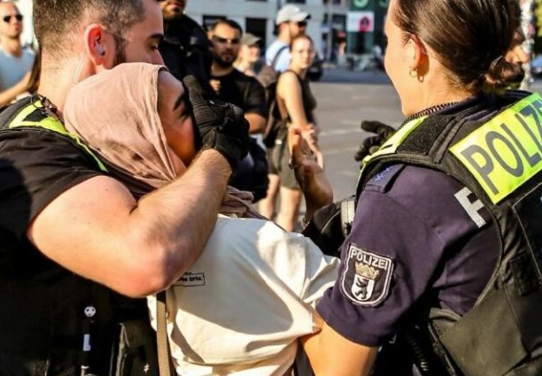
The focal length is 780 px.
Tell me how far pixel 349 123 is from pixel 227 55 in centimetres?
977

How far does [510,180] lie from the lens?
1657 mm

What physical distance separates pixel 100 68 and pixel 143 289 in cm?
71

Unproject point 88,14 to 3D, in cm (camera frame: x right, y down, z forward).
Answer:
(-47, -45, 204)

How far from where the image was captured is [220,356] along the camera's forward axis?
1.68 meters

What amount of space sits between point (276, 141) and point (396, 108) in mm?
13190

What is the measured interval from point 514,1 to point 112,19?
1.07m

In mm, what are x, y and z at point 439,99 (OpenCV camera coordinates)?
(396, -208, 1825)

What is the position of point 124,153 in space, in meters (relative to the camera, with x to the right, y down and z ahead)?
(-0.32, -0.08, 1.74)

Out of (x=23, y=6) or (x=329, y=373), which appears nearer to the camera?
(x=329, y=373)

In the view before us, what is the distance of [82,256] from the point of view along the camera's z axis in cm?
161

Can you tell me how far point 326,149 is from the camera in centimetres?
1183

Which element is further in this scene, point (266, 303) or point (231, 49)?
point (231, 49)

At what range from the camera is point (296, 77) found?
6215mm

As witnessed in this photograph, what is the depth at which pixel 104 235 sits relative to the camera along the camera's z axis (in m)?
1.58

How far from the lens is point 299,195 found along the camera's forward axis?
250 inches

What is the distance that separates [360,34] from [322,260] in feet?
178

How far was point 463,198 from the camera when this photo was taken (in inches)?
63.8

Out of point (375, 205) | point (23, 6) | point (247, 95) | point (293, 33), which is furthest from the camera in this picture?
point (23, 6)

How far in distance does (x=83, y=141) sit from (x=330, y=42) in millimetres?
60830

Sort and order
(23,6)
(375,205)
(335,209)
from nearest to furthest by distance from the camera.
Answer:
(375,205) < (335,209) < (23,6)

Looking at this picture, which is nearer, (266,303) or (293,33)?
(266,303)

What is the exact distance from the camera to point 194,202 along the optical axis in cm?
163
